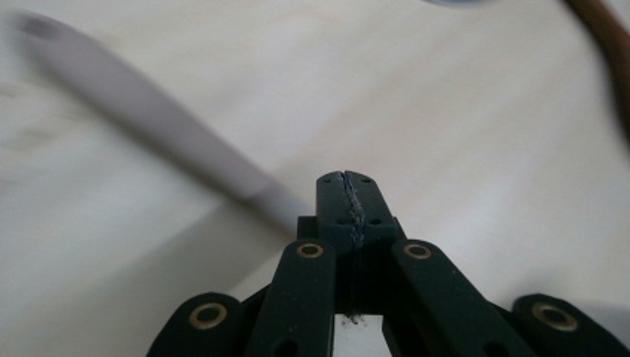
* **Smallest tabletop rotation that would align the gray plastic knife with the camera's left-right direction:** 34 degrees
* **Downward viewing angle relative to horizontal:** 70 degrees
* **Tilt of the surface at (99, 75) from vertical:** 90 degrees
